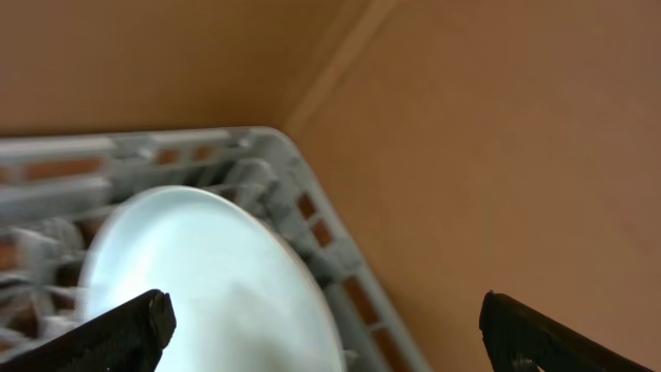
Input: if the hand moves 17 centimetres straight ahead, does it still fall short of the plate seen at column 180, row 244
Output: no
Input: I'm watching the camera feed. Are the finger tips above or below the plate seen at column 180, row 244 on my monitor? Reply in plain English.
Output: In the picture, the finger tips are below the plate seen at column 180, row 244.
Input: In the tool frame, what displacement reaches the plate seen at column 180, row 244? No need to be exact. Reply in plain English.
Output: Using the gripper's own axes, the move from the fingertips to the plate seen at column 180, row 244 is 4 inches to the left, 3 inches down and 5 inches forward.
